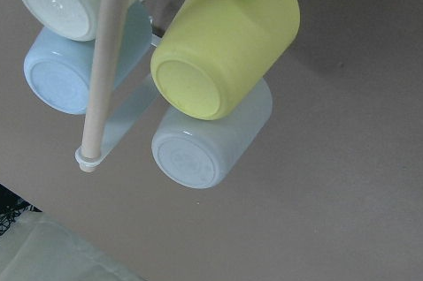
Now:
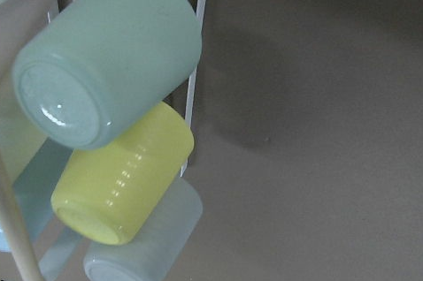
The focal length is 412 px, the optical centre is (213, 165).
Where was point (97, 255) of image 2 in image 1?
[176, 129]
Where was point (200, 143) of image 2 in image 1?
hidden
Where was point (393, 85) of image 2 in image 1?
out of view
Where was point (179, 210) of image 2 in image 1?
[257, 106]
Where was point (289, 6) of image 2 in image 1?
out of view
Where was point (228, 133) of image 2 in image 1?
[301, 50]
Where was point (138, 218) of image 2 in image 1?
[242, 92]
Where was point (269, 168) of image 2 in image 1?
[329, 96]
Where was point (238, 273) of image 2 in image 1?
[250, 204]
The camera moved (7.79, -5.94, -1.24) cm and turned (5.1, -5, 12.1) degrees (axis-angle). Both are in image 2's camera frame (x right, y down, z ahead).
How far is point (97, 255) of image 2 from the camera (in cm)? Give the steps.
Match in image 1: (176, 129)
Lens distortion: small
With the camera's turn undone = (176, 129) rotated by (-5.1, 5, -12.1) degrees = (209, 170)
Parallax in x = 209 - 97 = 112 px
Pixels from centre = 209 - 213 = -4 px
Depth = (focal length * move right - pixels from centre * move ahead) / parallax = (412 * 7.79 - (-4) * (-1.24)) / 112 = (3209.48 - 4.96) / 112 = 3204.52 / 112 = 28.6 cm
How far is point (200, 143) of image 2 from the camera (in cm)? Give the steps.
Match in image 1: hidden, so can't triangulate
Depth ~ 40.4 cm
